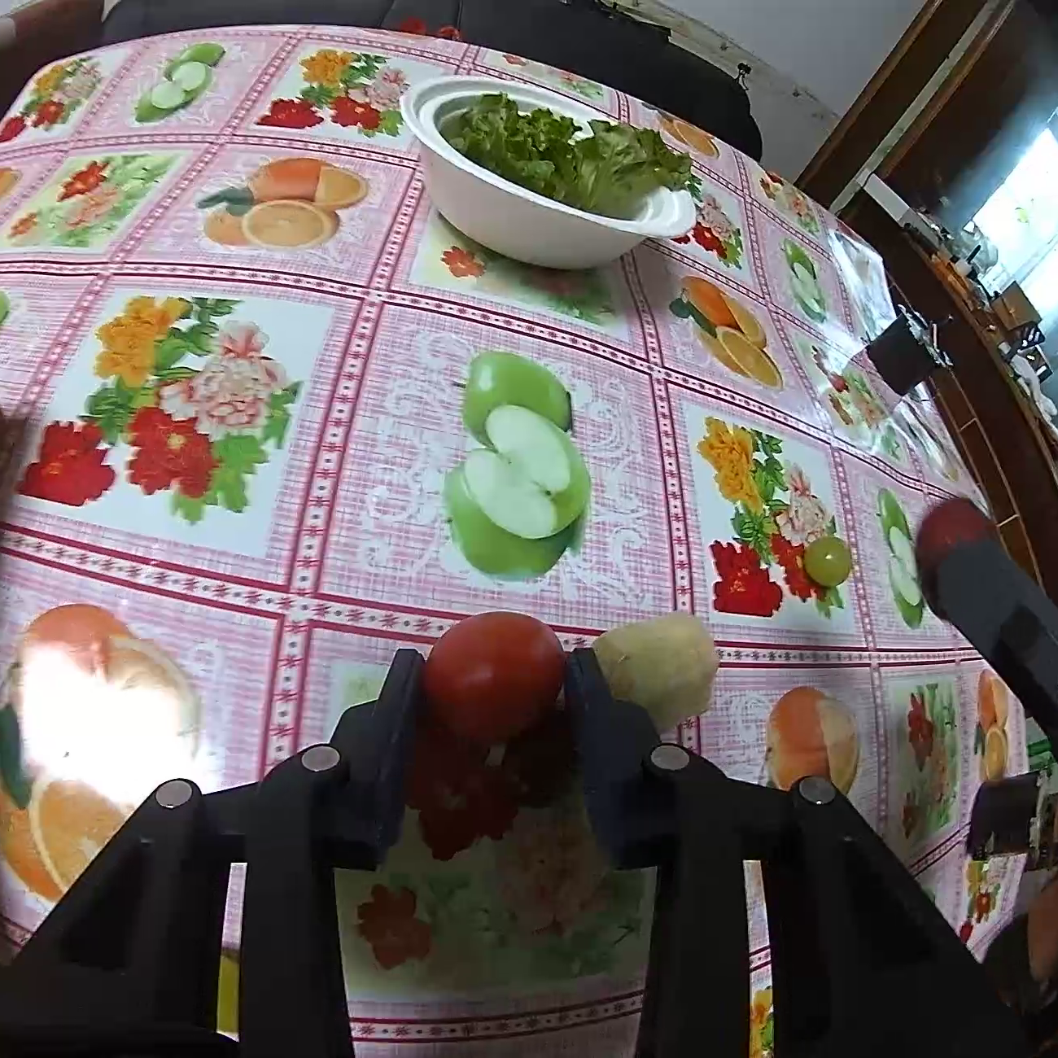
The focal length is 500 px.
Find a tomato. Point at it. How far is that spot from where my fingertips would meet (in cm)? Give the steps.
Where the fingertips would meet: pixel (492, 664), depth: about 13.1 cm
Tomato: pixel (492, 672), depth: about 10.6 cm
Forward = object depth - fingertip depth = 10.6 - 13.1 = -2.5 cm
Right of the fingertips: about 0.0 cm
Down from the fingertips: about -0.5 cm
Total distance = sqrt(forward^2 + right^2 + down^2) = sqrt((-2.5)^2 + 0.0^2 + (-0.5)^2) = 2.5 cm
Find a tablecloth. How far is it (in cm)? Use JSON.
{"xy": [356, 456], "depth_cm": 14.8}
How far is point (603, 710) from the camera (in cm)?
9.3
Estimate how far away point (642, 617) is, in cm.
15.6
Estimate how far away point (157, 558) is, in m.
0.12
